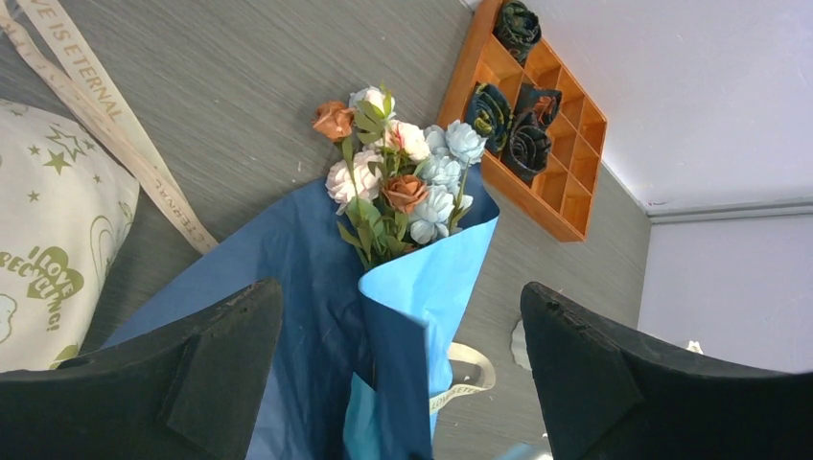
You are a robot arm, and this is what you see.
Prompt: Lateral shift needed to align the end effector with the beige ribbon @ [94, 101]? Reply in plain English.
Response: The off-center distance of the beige ribbon @ [94, 101] from the gripper centerline is 251 millimeters to the left.

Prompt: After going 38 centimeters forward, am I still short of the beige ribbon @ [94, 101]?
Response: no

